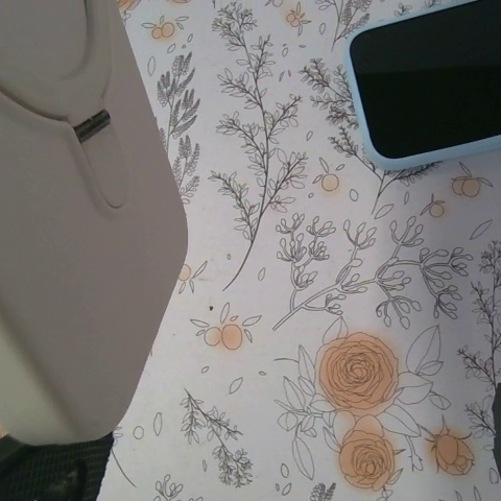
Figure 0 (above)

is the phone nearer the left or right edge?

right

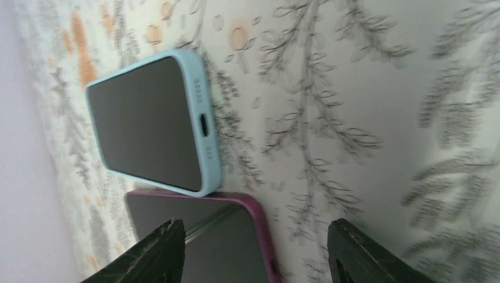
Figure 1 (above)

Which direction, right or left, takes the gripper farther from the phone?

right

